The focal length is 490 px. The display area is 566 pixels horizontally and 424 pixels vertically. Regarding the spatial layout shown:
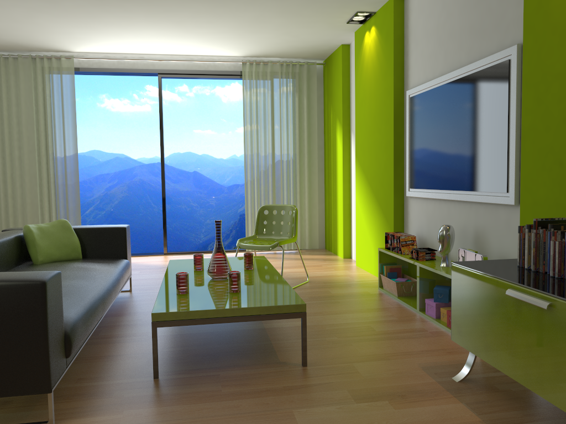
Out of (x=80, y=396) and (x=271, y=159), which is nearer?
(x=80, y=396)

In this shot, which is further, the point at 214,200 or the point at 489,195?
the point at 214,200

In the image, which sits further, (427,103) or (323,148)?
(323,148)

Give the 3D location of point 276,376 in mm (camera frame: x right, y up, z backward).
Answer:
(-33, -850, -2535)

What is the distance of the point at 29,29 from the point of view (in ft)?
17.0

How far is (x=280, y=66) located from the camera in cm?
658

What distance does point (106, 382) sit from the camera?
2.49 m

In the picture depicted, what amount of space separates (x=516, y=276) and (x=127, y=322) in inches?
103

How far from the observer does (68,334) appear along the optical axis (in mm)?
2280

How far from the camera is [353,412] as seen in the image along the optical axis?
6.99 feet

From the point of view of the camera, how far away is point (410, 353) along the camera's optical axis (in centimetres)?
284

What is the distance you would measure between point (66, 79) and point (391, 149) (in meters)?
4.21

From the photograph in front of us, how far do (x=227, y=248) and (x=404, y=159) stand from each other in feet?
29.4

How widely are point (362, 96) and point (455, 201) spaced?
6.70 ft

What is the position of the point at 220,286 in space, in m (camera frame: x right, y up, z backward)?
(-0.39, -0.47, -3.08)

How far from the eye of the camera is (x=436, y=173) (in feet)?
12.6

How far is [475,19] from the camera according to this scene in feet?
10.8

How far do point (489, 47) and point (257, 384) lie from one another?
8.26ft

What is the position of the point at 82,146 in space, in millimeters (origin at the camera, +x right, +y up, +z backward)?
(-4852, 1595, -11836)

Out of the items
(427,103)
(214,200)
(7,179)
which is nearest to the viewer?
(427,103)

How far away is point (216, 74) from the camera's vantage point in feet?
21.7

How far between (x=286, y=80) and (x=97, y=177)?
7171 millimetres

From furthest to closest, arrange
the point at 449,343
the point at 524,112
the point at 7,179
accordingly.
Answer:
1. the point at 7,179
2. the point at 449,343
3. the point at 524,112
